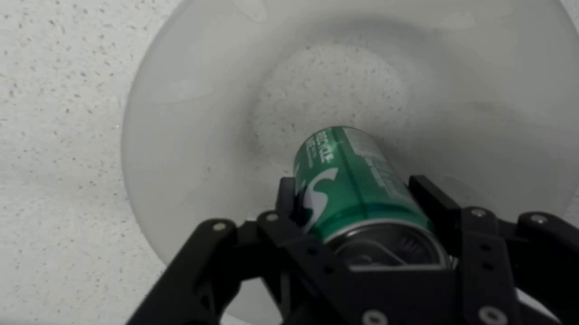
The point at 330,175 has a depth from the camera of 5.7 inches.
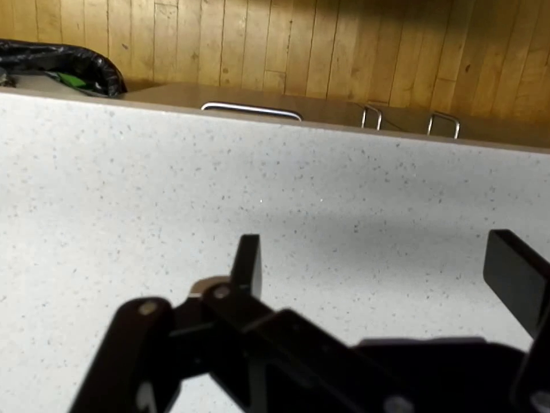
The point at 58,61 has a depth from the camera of 26.8 inches.
